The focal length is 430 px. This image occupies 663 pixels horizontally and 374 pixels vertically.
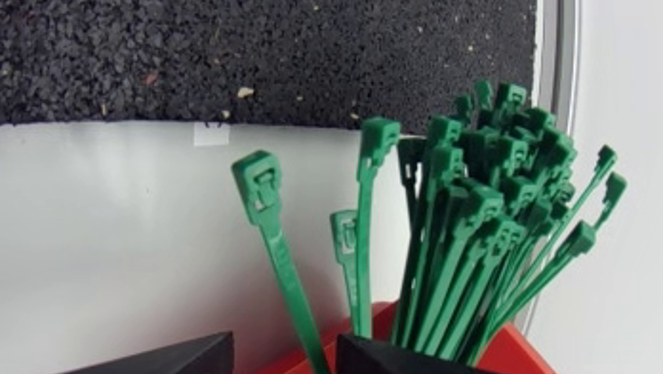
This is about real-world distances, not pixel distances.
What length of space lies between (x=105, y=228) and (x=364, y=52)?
12.3 cm

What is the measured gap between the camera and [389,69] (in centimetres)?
19.3

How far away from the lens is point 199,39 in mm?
120

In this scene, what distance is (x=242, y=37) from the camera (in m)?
0.13

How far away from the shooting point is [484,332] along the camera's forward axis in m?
0.13

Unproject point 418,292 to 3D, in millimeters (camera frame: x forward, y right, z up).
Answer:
(117, 24, -29)

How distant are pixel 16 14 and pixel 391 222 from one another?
7.81 inches

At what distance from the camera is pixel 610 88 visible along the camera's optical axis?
16.33 inches

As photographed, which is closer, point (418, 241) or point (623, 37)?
point (418, 241)

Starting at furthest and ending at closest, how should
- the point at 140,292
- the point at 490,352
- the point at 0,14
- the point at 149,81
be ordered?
the point at 490,352, the point at 140,292, the point at 149,81, the point at 0,14

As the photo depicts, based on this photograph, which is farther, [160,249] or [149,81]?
[160,249]

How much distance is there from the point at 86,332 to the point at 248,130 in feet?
0.30

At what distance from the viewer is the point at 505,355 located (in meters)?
0.17

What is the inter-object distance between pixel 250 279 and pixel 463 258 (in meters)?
0.09

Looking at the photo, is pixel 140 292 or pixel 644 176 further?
pixel 644 176

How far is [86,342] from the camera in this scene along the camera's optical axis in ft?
0.39

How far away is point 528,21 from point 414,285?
312 mm

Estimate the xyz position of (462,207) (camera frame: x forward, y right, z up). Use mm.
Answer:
(104, 32, -5)

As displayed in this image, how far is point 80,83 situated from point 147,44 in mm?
22

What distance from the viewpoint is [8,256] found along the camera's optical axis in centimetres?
9.7

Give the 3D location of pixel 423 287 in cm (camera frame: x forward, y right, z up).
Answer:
(11.6, 2.6, -2.7)

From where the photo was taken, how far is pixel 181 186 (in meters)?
0.14

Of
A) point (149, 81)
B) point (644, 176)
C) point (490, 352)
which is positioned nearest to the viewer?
point (149, 81)
